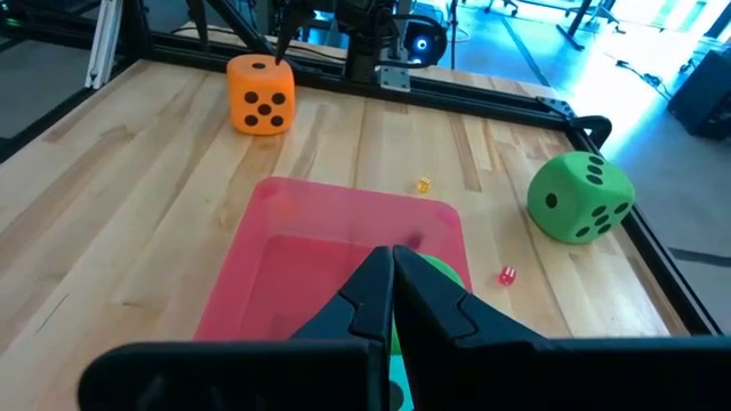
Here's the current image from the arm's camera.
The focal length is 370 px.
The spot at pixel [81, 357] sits 265 mm from the camera.
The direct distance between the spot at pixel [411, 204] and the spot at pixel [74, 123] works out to 427 mm.
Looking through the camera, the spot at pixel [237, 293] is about 321 mm away.
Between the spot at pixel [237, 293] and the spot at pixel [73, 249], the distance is 153 mm.
